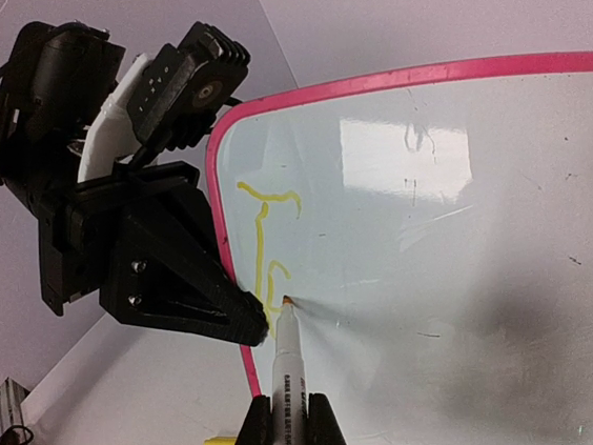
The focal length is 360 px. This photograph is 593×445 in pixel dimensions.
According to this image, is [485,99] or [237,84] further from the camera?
[237,84]

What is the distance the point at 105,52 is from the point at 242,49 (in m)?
0.100

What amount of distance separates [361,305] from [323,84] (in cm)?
7.7

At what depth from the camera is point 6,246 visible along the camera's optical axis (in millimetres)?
399

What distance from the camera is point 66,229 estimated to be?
0.134m

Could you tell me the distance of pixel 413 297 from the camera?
0.115 meters

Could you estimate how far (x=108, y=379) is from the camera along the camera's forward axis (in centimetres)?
40.4

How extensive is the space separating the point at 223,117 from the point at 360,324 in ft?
0.308

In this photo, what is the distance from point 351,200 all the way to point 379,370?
0.219ft

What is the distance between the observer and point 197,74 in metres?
0.122

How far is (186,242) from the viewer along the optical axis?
154 mm

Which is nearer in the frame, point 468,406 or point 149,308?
point 468,406

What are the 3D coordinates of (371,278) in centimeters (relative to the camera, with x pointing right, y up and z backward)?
(2.6, -1.9, -12.1)

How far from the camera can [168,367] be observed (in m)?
0.388

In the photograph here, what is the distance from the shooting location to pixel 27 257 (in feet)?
1.393

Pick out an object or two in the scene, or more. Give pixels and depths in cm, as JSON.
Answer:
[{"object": "marker", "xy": [290, 383], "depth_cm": 9.9}]

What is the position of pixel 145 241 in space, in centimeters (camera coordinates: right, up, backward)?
(-6.5, -0.8, -14.8)

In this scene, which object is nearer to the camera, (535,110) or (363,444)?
(535,110)
